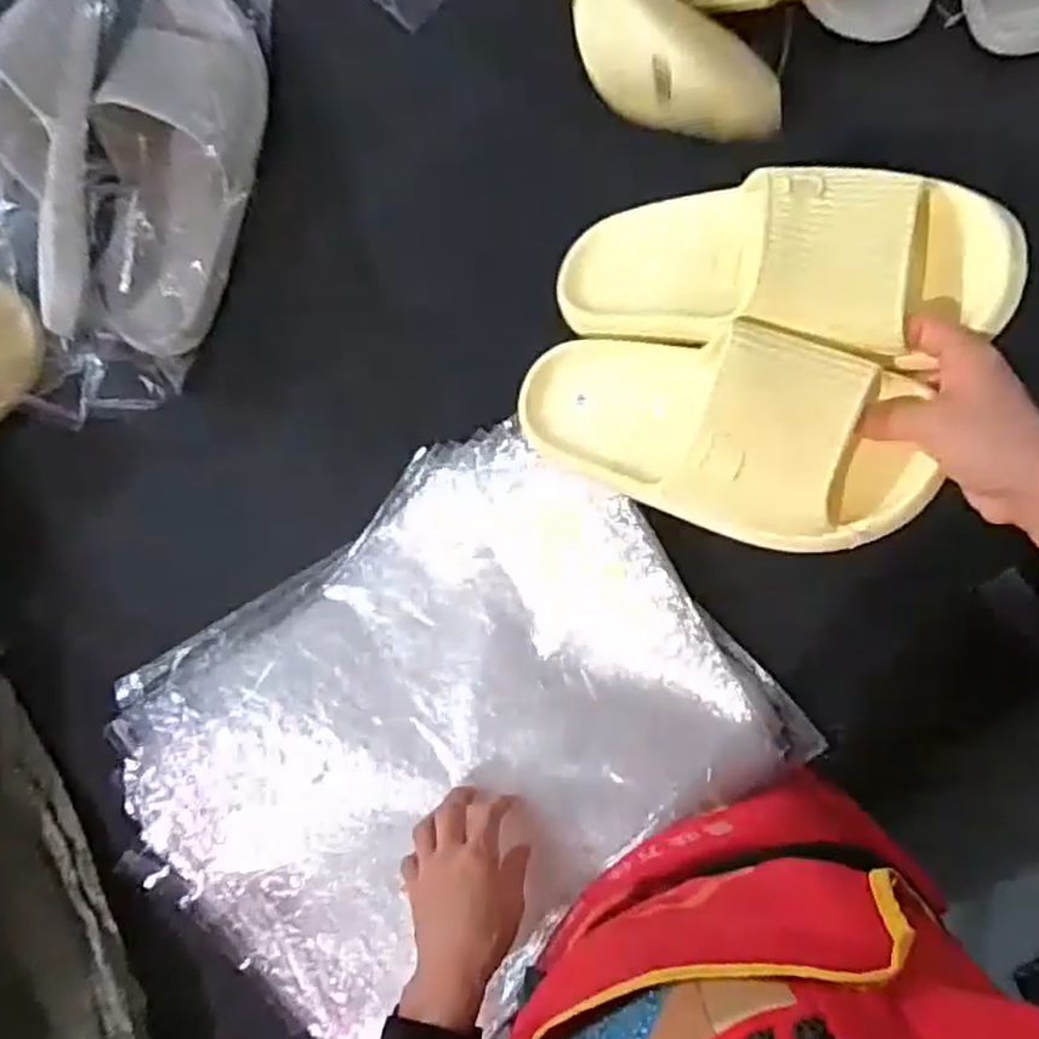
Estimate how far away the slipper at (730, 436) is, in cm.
46.5
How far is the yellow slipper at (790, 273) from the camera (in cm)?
47.6
